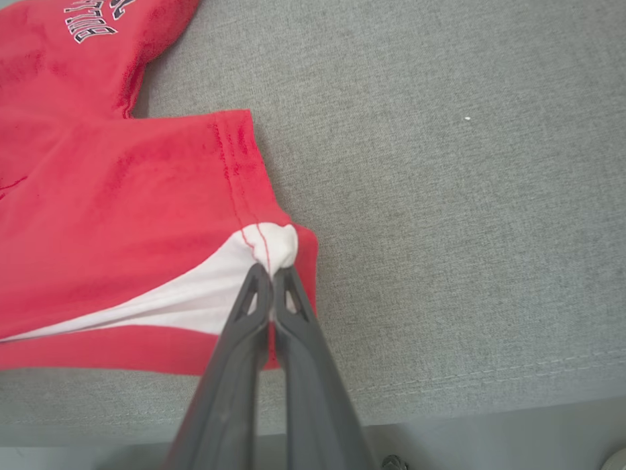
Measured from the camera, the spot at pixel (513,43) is 19 centimeters away.
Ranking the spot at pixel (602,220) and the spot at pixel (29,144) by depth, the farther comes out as the spot at pixel (29,144).
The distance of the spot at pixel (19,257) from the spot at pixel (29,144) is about 8 centimeters.
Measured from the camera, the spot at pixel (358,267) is 17 centimeters away.
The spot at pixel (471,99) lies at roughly 18 centimeters from the camera.
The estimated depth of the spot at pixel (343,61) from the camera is 19 centimeters.
